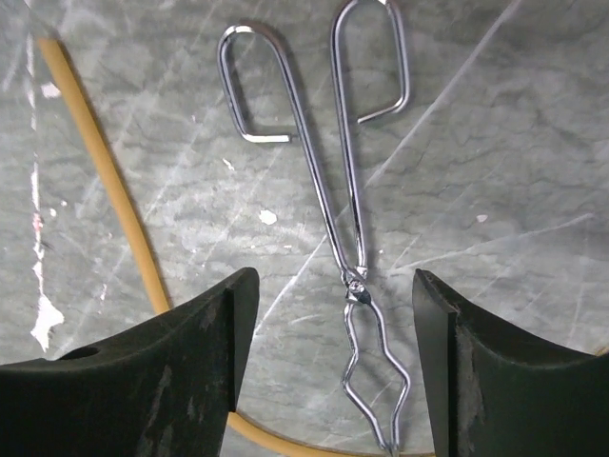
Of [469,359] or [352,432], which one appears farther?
[352,432]

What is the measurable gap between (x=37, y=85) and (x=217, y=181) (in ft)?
0.295

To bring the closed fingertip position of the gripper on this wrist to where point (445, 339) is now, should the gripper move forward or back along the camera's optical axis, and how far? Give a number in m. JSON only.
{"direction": "back", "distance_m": 0.059}

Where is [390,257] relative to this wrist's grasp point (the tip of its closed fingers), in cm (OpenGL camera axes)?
(3.0, 0.4, -4.3)

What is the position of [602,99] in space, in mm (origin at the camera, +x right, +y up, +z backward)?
(117, 51, -149)

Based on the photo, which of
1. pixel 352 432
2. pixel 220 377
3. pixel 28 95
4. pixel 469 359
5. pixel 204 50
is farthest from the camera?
pixel 352 432

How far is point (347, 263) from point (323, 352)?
0.180 ft

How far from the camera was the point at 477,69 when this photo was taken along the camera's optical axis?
6.13 inches

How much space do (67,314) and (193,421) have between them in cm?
18.7

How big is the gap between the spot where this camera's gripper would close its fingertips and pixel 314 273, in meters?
0.055

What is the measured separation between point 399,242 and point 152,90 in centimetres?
12.8

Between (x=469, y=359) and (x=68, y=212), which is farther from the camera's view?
(x=68, y=212)

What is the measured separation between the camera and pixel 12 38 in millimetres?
192

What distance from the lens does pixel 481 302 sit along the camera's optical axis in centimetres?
19.1

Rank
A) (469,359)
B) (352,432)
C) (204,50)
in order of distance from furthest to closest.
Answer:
(352,432) > (204,50) > (469,359)

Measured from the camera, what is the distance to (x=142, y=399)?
70 millimetres

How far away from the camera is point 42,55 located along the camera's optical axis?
0.192 m

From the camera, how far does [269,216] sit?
0.648 ft

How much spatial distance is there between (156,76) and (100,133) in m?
0.040

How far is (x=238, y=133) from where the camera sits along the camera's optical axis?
0.186 metres

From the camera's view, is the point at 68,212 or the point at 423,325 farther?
the point at 68,212

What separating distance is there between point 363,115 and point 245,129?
5.2 centimetres

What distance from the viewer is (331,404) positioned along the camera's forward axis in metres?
0.231

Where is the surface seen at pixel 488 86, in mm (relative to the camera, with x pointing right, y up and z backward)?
(73, 57, -157)

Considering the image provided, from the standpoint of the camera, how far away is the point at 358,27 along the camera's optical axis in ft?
0.525

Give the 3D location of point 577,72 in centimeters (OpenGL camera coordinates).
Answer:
(10.6, 6.1, -14.8)

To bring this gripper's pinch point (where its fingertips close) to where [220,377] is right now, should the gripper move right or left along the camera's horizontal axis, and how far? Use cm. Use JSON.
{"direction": "left", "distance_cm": 3.3}
